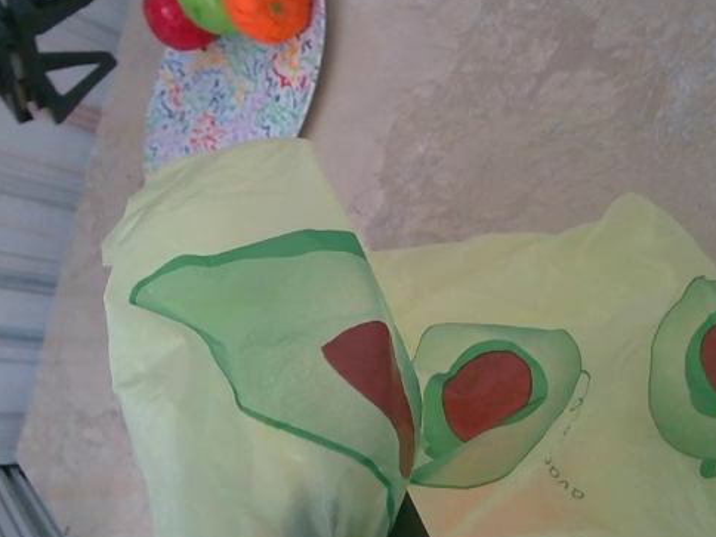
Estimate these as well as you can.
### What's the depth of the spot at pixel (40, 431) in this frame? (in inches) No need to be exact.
26 inches.

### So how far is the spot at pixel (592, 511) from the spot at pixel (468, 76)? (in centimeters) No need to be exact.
23 centimeters.

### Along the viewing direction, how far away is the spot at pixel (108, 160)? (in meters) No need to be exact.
0.66 meters.

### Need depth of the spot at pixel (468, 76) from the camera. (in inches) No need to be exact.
13 inches.

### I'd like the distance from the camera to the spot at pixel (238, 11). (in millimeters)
402 millimeters.

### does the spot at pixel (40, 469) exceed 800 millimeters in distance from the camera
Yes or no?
No.

